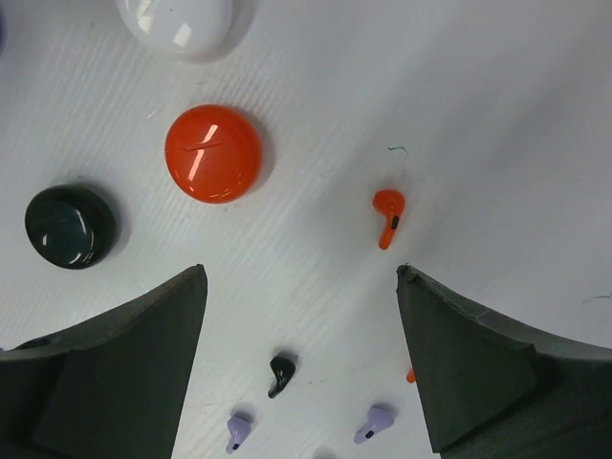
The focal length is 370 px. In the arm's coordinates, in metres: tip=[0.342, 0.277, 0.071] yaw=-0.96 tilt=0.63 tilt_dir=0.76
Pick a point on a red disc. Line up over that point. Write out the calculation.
Red disc: pixel (213, 145)
Where the gripper would land: (314, 233)
Offset right in the picture ≈ -0.046 m
Offset up in the picture ≈ 0.048 m
Picture right, in the arm's axes = (cos(yaw), sin(yaw)) = (cos(-0.96), sin(-0.96)) = (0.574, -0.819)
Picture up, in the arm's axes = (-sin(yaw), cos(yaw)) = (0.819, 0.574)
Move = offset right * picture right + offset up * picture up = -0.046 * (0.574, -0.819) + 0.048 * (0.819, 0.574) = (0.013, 0.065) m
Target = tip + move = (0.342, 0.277) + (0.013, 0.065) = (0.355, 0.342) m
Length of the move = sqrt(0.013^2 + 0.065^2) = 0.066 m
Lined up before the move (within 0.02 m)? 0.066 >= 0.02, so no
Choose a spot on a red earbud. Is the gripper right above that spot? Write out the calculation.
Red earbud: pixel (389, 201)
Where the gripper would land: (314, 233)
Offset right in the picture ≈ 0.039 m
Offset up in the picture ≈ 0.020 m
Picture right, in the arm's axes = (cos(yaw), sin(yaw)) = (cos(-0.96), sin(-0.96)) = (0.574, -0.819)
Picture up, in the arm's axes = (-sin(yaw), cos(yaw)) = (0.819, 0.574)
Move = offset right * picture right + offset up * picture up = 0.039 * (0.574, -0.819) + 0.020 * (0.819, 0.574) = (0.039, -0.020) m
Target = tip + move = (0.342, 0.277) + (0.039, -0.020) = (0.381, 0.257) m
Length of the move = sqrt(0.039^2 + (-0.020)^2) = 0.044 m
Lined up (within 0.02 m)? 0.044 >= 0.02, so no
